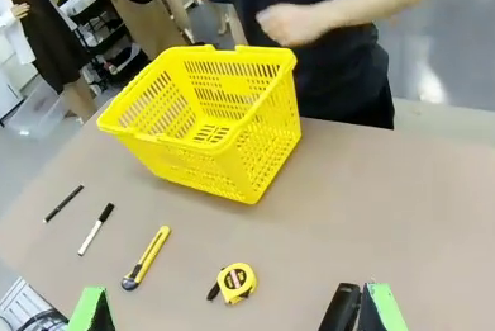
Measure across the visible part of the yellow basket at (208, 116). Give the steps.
Actual size ≈ 37.0 cm
Edges: (130, 85), (299, 137)
Apparent size = √((299 - 130)² + (137 - 85)²) = 177 px
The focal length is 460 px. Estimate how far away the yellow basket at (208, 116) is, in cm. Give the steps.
Distance from the camera = focal length × actual size / apparent size = 460 × 37.0 / 177 = 96.2 cm
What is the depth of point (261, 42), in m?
1.014
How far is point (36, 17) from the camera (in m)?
2.238
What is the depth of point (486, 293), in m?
0.539
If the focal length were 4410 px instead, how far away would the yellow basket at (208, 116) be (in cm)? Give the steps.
Distance from the camera = focal length × actual size / apparent size = 4410 × 37.0 / 177 = 921.9 cm
